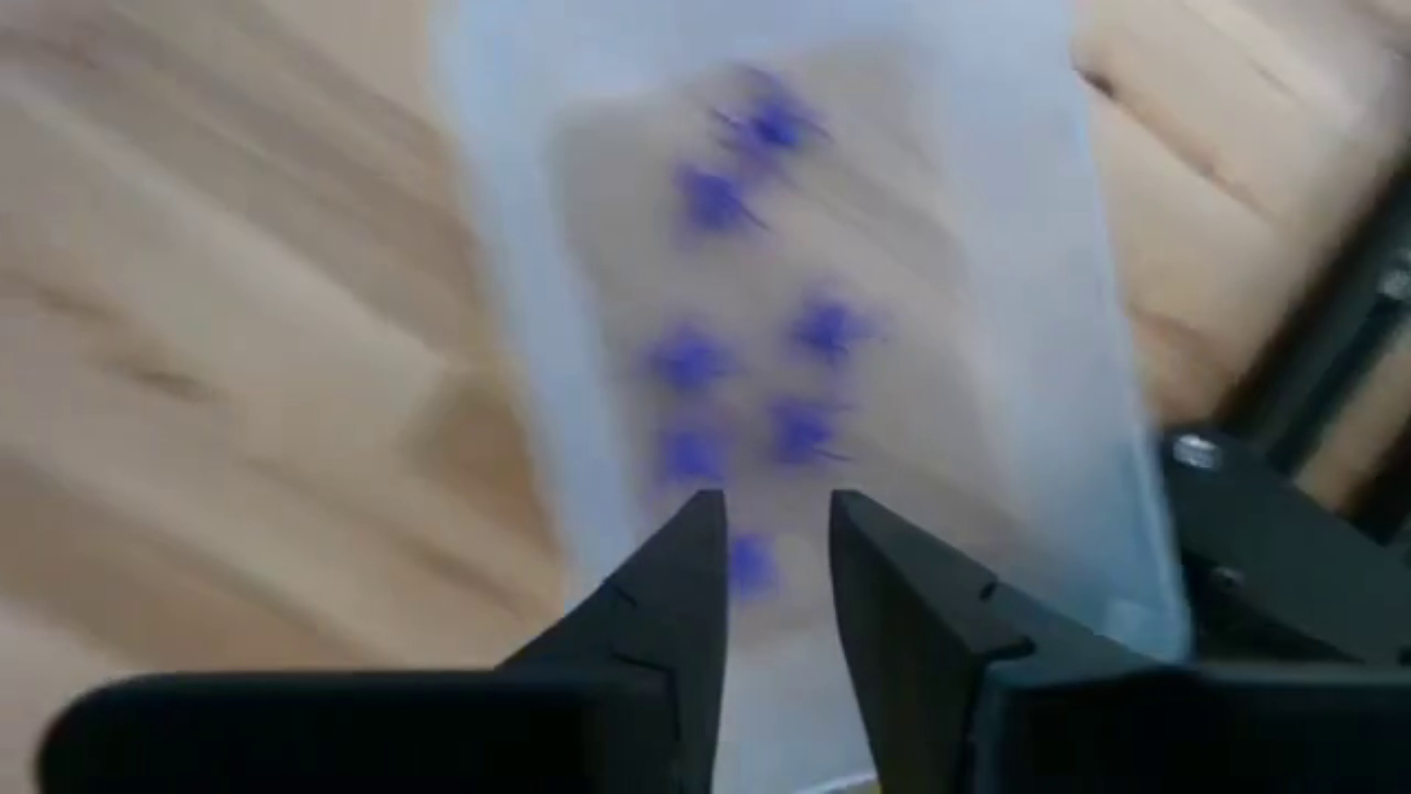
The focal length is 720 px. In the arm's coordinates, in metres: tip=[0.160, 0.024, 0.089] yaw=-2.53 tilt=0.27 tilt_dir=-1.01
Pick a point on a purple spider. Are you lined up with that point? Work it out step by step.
Purple spider: at (688, 360)
Where the gripper would land: (752, 424)
Offset right in the image ≈ -0.019 m
Offset up in the image ≈ 0.020 m
Image right, in the arm's axes = (cos(yaw), sin(yaw)) = (cos(-2.53), sin(-2.53)) = (-0.819, -0.574)
Image up, in the arm's axes = (-sin(yaw), cos(yaw)) = (0.574, -0.819)
Move = offset right · image right + offset up · image up = -0.019 · (-0.819, -0.574) + 0.020 · (0.574, -0.819) = (0.027, -0.005) m
New position = tip + move = (0.160, 0.024) + (0.027, -0.005) = (0.187, 0.019) m
Length of the move = √(0.027² + (-0.005)²) = 0.027 m
Lined up (within 0.02 m)? 0.027 ≥ 0.02, so no
